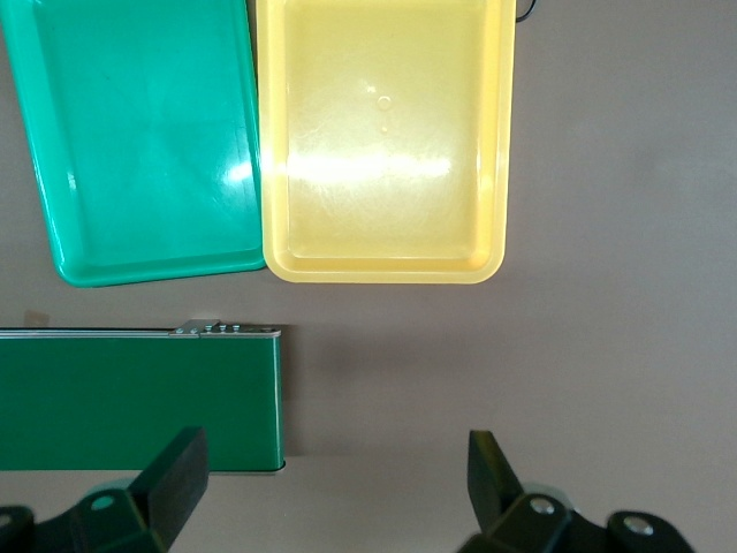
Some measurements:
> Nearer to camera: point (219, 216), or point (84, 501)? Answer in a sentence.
For point (219, 216) versus point (84, 501), closer to the camera is point (84, 501).
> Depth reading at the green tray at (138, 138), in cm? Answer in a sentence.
From the look of it, the green tray at (138, 138) is 49.9 centimetres from the camera.
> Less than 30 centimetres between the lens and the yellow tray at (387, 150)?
No.
